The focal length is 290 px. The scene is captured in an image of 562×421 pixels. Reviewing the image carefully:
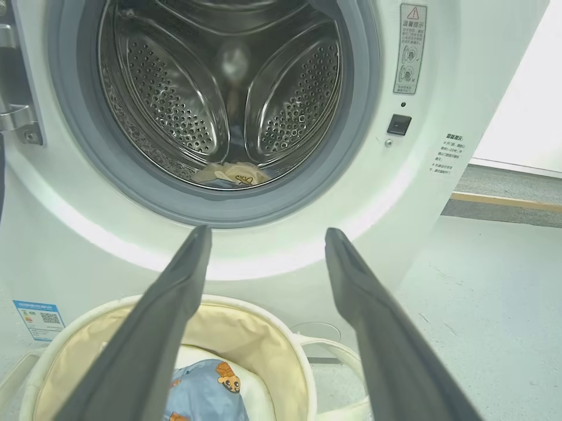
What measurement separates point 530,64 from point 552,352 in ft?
3.68

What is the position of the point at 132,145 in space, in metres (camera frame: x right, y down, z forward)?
(-0.190, -0.082, 0.363)

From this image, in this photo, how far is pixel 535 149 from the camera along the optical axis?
1.42 meters

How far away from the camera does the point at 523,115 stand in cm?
132.2

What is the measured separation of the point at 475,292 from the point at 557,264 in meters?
0.47

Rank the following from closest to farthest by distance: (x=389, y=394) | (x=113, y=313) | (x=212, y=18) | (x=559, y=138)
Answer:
(x=389, y=394)
(x=113, y=313)
(x=212, y=18)
(x=559, y=138)

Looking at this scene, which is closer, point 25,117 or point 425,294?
point 25,117

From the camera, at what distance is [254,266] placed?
436 millimetres

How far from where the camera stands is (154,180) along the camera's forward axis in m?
0.38

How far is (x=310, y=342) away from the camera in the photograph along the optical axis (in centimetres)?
43.9

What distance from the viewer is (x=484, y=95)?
30.2cm

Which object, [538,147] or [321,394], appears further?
[538,147]

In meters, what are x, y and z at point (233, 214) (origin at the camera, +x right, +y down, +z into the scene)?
(-0.064, 0.006, 0.391)

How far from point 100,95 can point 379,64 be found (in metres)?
0.31

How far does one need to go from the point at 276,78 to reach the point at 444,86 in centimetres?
39.9

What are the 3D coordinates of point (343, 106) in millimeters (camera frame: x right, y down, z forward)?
(70, -119, 330)

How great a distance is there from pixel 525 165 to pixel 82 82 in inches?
73.83

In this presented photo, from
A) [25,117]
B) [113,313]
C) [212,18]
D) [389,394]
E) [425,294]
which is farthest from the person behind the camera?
[425,294]

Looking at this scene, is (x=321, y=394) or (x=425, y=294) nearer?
(x=321, y=394)

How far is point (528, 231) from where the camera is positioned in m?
1.20

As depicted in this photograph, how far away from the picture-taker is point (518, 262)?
39.58 inches

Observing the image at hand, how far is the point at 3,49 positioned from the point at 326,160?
0.33m

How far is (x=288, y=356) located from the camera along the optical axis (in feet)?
1.30
